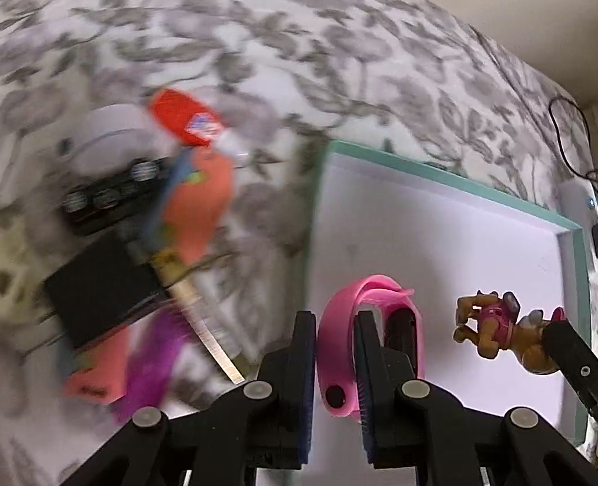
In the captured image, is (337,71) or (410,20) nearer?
(337,71)

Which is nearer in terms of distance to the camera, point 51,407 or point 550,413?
point 51,407

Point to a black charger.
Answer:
(105,291)

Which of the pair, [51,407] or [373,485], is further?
[373,485]

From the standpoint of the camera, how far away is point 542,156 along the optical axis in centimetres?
34.1

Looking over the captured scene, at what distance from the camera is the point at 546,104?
0.383 m

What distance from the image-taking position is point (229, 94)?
24.2cm

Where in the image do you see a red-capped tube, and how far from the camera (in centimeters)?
(184, 117), 20.9 centimeters

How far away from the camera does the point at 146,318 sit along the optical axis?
19.1cm

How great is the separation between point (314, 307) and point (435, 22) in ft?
1.199

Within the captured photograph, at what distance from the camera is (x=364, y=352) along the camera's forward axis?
0.094m

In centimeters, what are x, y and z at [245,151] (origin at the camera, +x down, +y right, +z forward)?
(-6.0, -3.6, 23.0)

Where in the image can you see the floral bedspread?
(42, 6)

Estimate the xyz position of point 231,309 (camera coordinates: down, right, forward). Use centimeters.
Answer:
(4.0, -4.0, 20.8)

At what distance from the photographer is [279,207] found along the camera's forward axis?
9.15 inches

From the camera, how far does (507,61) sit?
1.242 ft

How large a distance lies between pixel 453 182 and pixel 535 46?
1.252 feet

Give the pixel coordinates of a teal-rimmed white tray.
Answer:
[448,180]

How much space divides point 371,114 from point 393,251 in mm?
111

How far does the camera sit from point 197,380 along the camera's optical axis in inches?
7.51

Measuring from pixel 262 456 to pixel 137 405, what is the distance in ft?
0.457

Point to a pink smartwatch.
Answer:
(390, 331)
